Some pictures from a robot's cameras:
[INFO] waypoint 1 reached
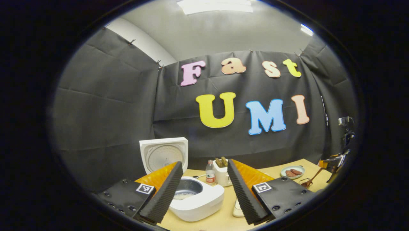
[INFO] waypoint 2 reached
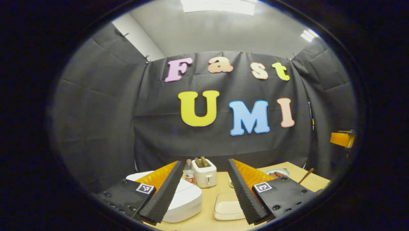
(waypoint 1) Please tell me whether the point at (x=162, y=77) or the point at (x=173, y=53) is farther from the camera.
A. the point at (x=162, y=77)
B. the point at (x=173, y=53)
B
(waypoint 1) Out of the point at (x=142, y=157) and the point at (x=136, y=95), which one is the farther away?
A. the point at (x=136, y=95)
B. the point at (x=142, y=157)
A
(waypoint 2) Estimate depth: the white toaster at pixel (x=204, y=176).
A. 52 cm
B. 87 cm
A
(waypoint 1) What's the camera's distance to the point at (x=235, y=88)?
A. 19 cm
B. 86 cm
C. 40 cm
B
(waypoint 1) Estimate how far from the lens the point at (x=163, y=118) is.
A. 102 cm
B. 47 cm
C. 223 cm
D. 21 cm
A
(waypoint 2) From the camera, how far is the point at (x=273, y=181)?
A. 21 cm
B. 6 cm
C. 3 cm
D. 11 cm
B
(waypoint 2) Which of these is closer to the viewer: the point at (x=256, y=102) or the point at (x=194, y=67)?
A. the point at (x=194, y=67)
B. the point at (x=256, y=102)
B
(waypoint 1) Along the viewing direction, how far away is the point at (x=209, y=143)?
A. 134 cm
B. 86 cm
B
